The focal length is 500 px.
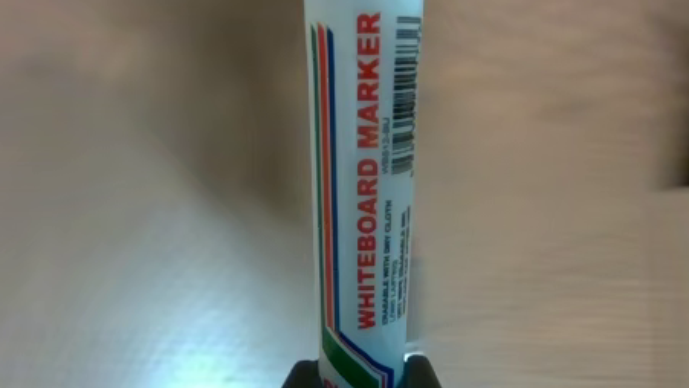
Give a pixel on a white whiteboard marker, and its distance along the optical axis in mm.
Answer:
(365, 165), 66 mm

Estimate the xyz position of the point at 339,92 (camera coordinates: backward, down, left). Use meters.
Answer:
(-0.064, -0.013, 0.001)

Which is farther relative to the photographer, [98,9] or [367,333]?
[98,9]

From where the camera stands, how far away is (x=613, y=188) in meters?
0.239

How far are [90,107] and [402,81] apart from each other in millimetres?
172

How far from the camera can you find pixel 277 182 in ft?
0.691

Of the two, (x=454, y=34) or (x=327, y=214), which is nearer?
(x=327, y=214)

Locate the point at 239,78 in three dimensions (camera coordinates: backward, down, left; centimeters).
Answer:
(-20.7, -4.7, 4.3)

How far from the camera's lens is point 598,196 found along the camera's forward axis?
23.8 cm

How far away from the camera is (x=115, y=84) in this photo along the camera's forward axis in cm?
19.9

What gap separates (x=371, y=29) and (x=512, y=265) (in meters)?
0.194

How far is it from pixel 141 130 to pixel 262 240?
66mm

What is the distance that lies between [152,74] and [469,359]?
0.613 feet

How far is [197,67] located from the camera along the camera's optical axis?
0.669ft

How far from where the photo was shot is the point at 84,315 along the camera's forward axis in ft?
0.650

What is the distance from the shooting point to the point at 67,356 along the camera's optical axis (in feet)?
0.647

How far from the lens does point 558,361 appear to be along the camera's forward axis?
0.237 metres

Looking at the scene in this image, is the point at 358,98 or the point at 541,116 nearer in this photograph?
the point at 358,98
